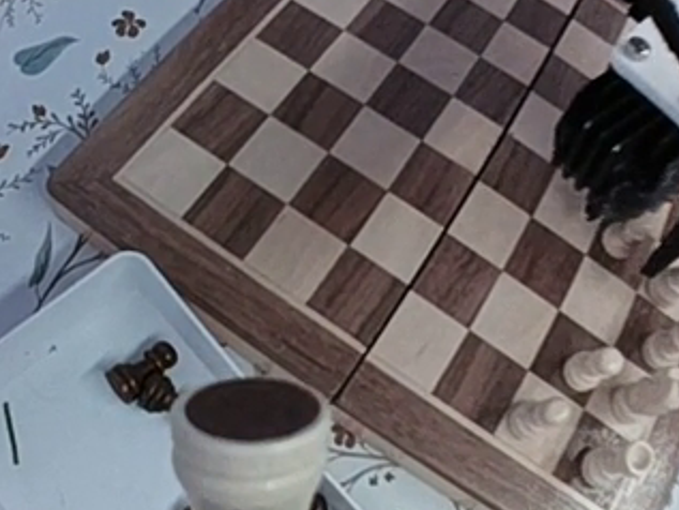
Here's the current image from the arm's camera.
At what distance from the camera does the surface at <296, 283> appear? Roughly 279 millimeters
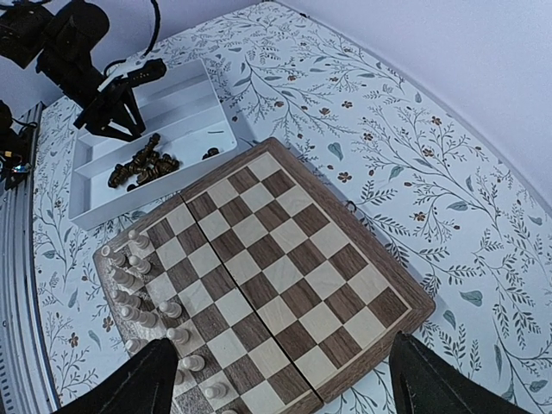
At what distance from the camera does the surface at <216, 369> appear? Roughly 244 millimeters
